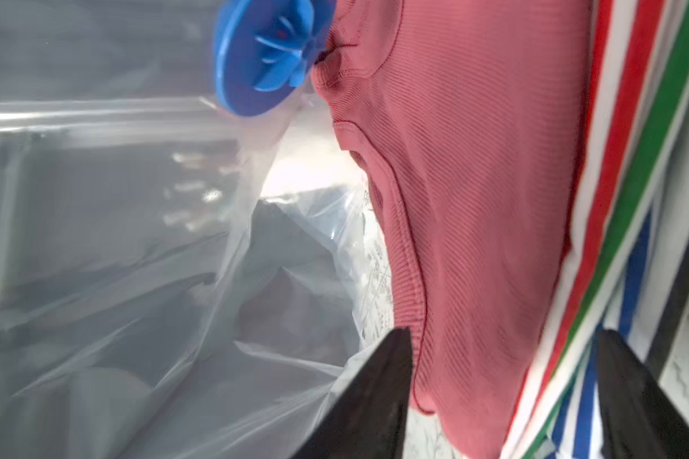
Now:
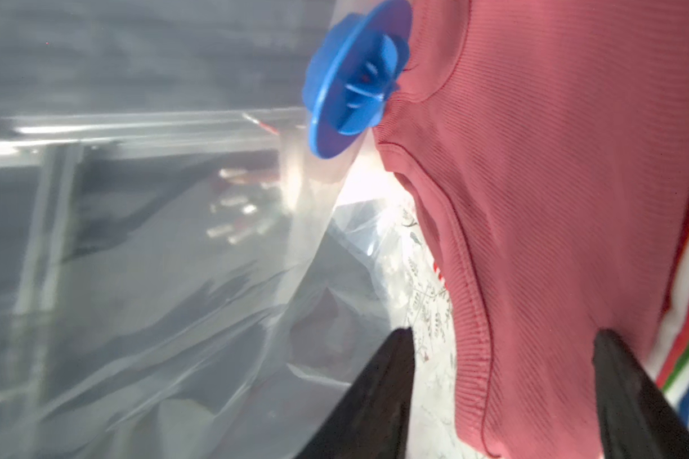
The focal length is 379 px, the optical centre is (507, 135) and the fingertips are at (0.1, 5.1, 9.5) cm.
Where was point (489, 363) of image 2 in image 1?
[423, 323]
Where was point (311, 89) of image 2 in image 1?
[217, 39]
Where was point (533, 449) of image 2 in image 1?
[456, 398]
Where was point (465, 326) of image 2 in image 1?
[402, 289]
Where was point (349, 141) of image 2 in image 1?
[272, 100]
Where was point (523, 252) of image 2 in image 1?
[453, 213]
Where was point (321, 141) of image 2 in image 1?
[232, 95]
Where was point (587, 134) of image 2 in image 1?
[501, 87]
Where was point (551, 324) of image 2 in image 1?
[475, 277]
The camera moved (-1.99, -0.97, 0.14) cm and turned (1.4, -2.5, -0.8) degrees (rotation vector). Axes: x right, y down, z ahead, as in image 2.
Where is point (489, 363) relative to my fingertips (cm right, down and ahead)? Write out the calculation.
In image 1: (423, 323)
Lens distortion: small
Without the rotation = (423, 323) rotated by (-1.4, 2.5, 0.8) degrees = (437, 332)
Parallax in x = 437 - 489 = -52 px
Pixels from centre = 437 - 507 = -70 px
Depth = (focal length × move right - pixels from centre × move ahead) / parallax = (379 × (-1.99) - (-70) × 0.14) / (-52) = (-754.21 - (-9.8)) / (-52) = -744.41 / (-52) = 14.3 cm
Right of the camera ≈ -0.7 cm
Down from the camera ≈ 8.0 cm
From the fingertips = (right, down, depth) - fingertips = (-0.7, 8.0, 14.3) - (0.1, 5.1, 9.5) = (-0.8, 2.9, 4.8) cm
Is that point where the fingertips would close? no
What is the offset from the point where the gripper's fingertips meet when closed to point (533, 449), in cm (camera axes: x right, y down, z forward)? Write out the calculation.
In image 1: (456, 398)
Lens distortion: small
Without the rotation = (456, 398) rotated by (-1.4, 2.5, 0.8) degrees = (468, 410)
Parallax in x = 468 - 533 = -65 px
Pixels from centre = 468 - 507 = -39 px
Depth = (focal length × move right - pixels from centre × move ahead) / parallax = (379 × (-1.99) - (-39) × 0.14) / (-65) = (-754.21 - (-5.46)) / (-65) = -748.75 / (-65) = 11.5 cm
Right of the camera ≈ 0.8 cm
Down from the camera ≈ 8.9 cm
From the fingertips = (right, down, depth) - fingertips = (0.8, 8.9, 11.5) - (0.1, 5.1, 9.5) = (0.7, 3.8, 2.0) cm
Is that point where the fingertips would close? no
